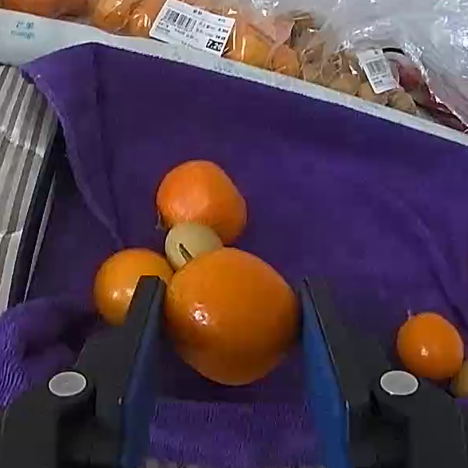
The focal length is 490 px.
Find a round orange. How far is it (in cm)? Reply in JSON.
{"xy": [232, 319], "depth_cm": 10.4}
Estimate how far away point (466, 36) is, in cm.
39.6
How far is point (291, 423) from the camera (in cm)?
15.2
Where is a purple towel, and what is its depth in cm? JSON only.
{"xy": [365, 204], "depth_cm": 30.1}
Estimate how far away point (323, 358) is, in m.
0.088
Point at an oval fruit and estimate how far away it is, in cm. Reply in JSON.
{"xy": [117, 279], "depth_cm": 17.8}
